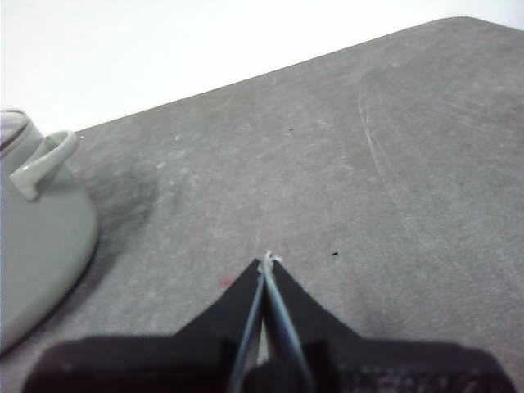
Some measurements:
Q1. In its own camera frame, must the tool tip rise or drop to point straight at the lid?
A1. Up.

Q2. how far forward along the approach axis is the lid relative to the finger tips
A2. ~8.1 inches.

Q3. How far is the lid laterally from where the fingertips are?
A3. Left by 8.6 inches.

